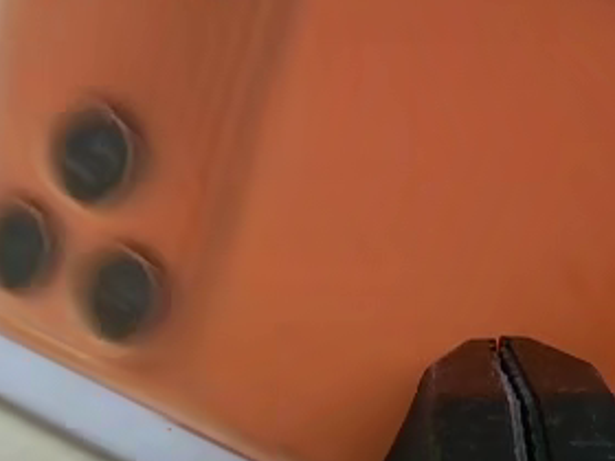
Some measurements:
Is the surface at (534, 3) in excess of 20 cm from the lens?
Nope
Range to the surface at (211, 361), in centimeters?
About 12.1 cm
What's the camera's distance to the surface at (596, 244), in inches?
About 3.7 in
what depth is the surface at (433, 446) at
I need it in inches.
About 2.7 in
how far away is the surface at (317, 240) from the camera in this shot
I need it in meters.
About 0.111 m
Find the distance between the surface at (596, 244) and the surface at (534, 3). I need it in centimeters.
About 2.8 cm
